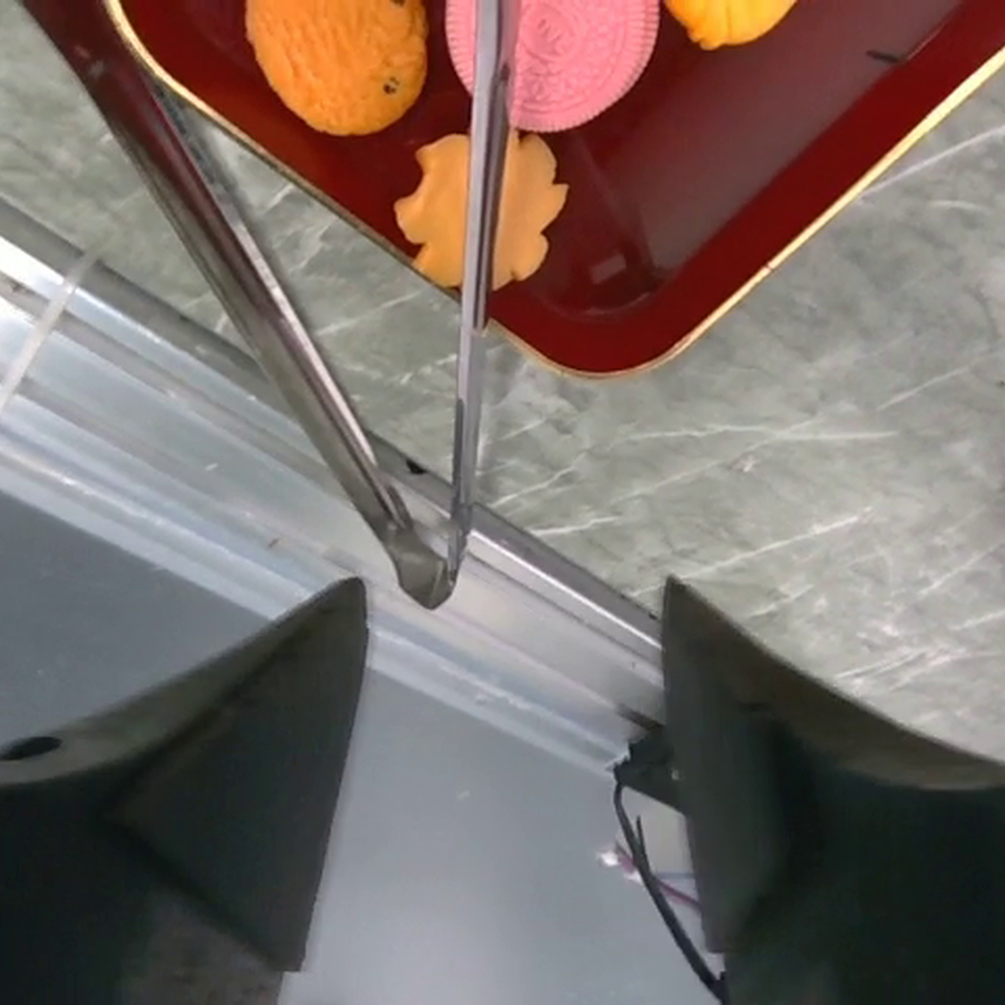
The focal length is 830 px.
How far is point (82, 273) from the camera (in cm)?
23.1
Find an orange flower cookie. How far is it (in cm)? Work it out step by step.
Location: (344, 61)
Edge pixels: (260, 68), (426, 68)
Size in pixels = 426 - 260 = 166 px
Physical size ≈ 3.9 cm
Depth = focal length * physical size / size in pixels = 830 * 3.9 / 166 = 19.5 cm
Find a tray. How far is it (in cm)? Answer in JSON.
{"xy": [735, 147], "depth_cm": 21.5}
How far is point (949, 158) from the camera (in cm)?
22.3
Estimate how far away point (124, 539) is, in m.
0.295
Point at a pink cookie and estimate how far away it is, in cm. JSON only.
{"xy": [587, 51], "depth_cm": 18.5}
